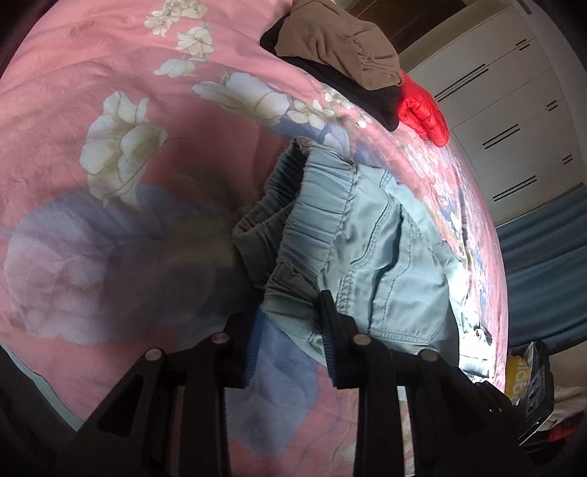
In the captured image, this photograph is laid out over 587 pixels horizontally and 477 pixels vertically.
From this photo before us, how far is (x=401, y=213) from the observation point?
153mm

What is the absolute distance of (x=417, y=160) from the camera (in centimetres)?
36.4

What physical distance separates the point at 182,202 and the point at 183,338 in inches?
2.72

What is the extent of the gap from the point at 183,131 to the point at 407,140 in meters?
0.40

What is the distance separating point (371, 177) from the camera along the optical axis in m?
0.14

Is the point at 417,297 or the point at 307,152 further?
the point at 417,297

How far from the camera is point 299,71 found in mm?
231

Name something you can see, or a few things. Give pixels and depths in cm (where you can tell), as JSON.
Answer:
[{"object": "elastic waistband", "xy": [316, 220], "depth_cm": 11.5}, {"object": "blue curtain", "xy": [543, 257]}]

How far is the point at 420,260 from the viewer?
15.5 cm

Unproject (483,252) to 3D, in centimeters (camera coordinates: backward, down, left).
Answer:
(-51.8, 4.1, -59.7)

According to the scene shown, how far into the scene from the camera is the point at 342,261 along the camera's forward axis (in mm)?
129

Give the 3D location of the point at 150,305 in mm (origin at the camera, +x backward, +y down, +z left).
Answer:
(-83, 30, 64)

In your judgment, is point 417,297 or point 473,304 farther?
point 473,304

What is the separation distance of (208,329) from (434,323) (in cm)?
18.4

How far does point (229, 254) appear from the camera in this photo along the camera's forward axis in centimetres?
11.4

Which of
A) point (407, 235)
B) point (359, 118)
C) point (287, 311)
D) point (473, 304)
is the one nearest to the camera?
point (287, 311)

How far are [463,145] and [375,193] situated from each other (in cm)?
263.4

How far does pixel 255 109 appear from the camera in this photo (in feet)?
0.55
